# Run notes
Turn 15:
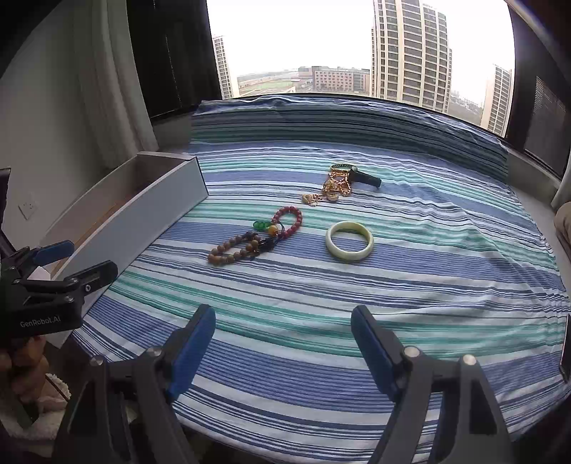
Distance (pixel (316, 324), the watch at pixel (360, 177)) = 32.1 centimetres
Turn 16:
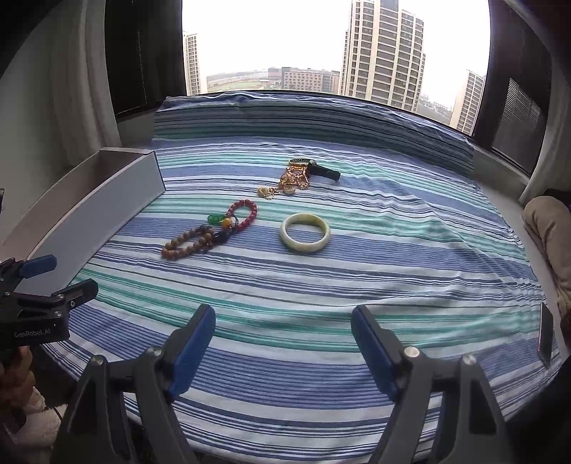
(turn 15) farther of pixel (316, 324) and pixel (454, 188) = pixel (454, 188)
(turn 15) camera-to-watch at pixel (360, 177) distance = 42.5 centimetres
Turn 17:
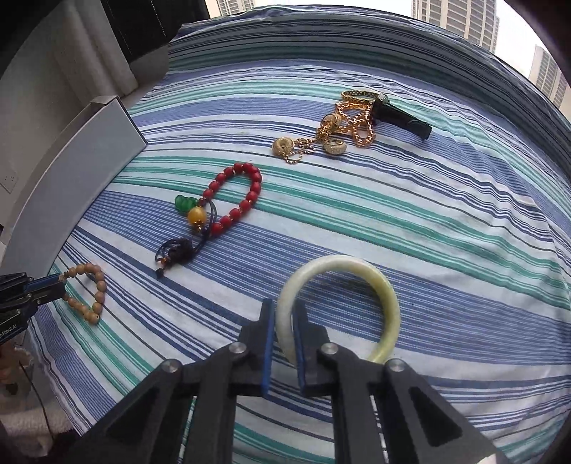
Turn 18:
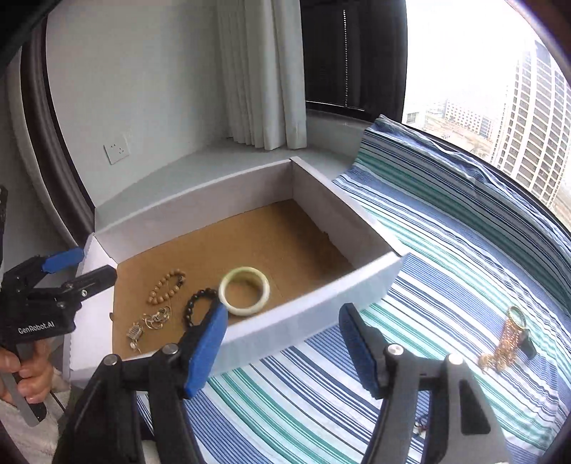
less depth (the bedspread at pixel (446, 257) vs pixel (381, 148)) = the bedspread at pixel (446, 257)
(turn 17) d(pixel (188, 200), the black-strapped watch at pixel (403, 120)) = 23.2 centimetres
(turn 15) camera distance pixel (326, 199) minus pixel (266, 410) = 23.4 centimetres
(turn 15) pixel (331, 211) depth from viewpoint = 39.3 centimetres
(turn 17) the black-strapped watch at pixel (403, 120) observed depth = 17.7 centimetres
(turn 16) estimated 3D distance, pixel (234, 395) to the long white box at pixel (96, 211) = 36.4 centimetres
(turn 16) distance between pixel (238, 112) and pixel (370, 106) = 43.4 centimetres
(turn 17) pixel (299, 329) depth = 9.3 centimetres
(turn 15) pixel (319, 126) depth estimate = 61.2 centimetres
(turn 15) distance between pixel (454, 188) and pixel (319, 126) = 44.4 centimetres
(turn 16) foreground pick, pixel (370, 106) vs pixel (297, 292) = pixel (297, 292)
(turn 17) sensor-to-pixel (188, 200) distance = 18.3 centimetres
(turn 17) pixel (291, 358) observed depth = 11.6 centimetres
